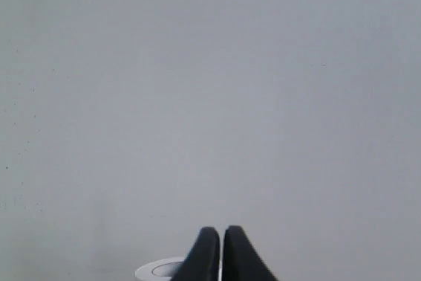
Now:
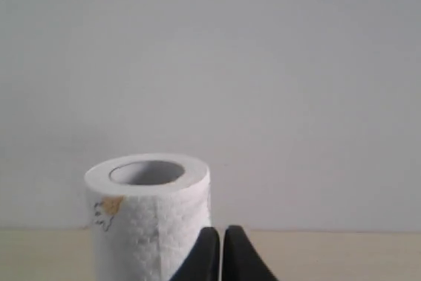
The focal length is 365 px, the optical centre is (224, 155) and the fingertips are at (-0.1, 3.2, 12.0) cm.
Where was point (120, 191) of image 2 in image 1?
[162, 280]
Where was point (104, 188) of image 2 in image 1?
[149, 279]
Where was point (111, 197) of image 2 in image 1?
out of view
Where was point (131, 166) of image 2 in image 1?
[168, 265]
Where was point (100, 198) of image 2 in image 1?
out of view
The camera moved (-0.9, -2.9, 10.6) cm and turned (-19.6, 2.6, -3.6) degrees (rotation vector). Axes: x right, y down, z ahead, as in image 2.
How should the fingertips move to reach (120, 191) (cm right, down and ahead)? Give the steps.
In image 1: (162, 280)
Lens distortion: small
Corrected for the turn = (162, 280) rotated by (19.6, -2.6, 3.6) degrees = (145, 147)
Parallax in y = 147 - 191 = -44 px
Pixels from centre = 147 - 155 = -8 px
Depth = (focal length * move down - pixels from centre * move ahead) / parallax = (365 * (-2.9) - (-8) * 10.6) / (-44) = (-1058.5 - (-84.8)) / (-44) = -973.7 / (-44) = 22.1 cm
Right of the camera = (x - centre x) * depth / focal length = (120 - 224) * 22.1 / 365 = -6.3 cm
Down from the camera = (y - centre y) * depth / focal length = (191 - 155) * 22.1 / 365 = 2.2 cm
From the fingertips = (right, down, depth) - fingertips = (-6.3, 2.2, 22.1) - (-0.1, 3.2, 12.0) = (-6.2, -1.0, 10.1) cm
Is that point where the fingertips would close? no
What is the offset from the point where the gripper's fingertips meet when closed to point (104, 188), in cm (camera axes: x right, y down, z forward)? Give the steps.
In image 1: (149, 279)
Lens distortion: small
Corrected for the turn = (149, 279) rotated by (19.6, -2.6, 3.6) degrees = (132, 145)
Parallax in y = 145 - 188 = -43 px
Pixels from centre = 145 - 155 = -10 px
Depth = (focal length * move down - pixels from centre * move ahead) / parallax = (365 * (-2.9) - (-10) * 10.6) / (-43) = (-1058.5 - (-106)) / (-43) = -952.5 / (-43) = 22.2 cm
Right of the camera = (x - centre x) * depth / focal length = (104 - 224) * 22.2 / 365 = -7.3 cm
Down from the camera = (y - centre y) * depth / focal length = (188 - 155) * 22.2 / 365 = 2.0 cm
From the fingertips = (right, down, depth) - fingertips = (-7.3, 2.0, 22.2) - (-0.1, 3.2, 12.0) = (-7.2, -1.2, 10.2) cm
Is that point where the fingertips would close? no
